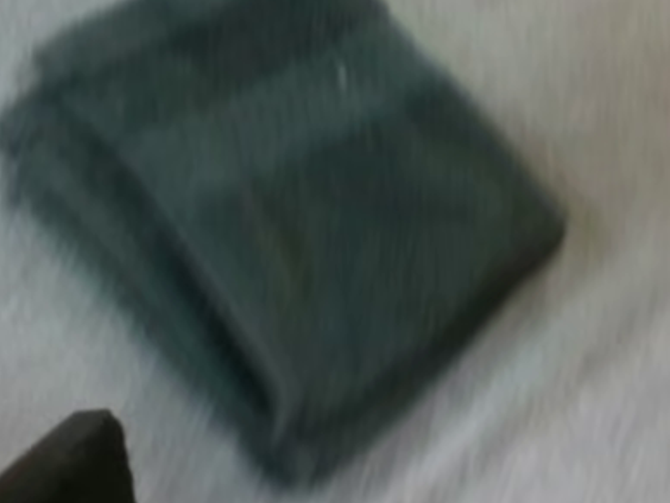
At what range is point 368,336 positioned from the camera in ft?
1.017

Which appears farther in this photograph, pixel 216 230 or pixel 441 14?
pixel 441 14

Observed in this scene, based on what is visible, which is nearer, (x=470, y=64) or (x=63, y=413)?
(x=63, y=413)

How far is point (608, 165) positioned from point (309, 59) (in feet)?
0.473

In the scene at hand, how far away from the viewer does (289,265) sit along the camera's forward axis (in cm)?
30.9

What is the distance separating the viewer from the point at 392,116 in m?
0.350

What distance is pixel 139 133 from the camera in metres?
0.313

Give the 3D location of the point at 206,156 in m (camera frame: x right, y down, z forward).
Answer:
(-0.038, -0.028, 0.316)

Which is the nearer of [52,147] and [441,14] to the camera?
[52,147]

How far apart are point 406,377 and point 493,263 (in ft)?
0.166

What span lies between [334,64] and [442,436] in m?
0.127

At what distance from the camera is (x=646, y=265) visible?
1.336 feet

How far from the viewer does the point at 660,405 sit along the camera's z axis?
38.1 centimetres

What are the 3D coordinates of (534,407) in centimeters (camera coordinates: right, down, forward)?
(6.8, 5.3, 35.8)

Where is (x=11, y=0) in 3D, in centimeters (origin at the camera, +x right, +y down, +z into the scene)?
(-10.4, -8.1, 34.3)

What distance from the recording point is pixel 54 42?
343 mm

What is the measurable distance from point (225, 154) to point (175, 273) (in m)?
0.039

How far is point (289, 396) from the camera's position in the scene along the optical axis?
0.295 meters

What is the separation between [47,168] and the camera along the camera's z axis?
317 millimetres

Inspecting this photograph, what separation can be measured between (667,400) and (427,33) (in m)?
0.167

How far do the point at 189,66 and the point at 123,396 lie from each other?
10.3 cm
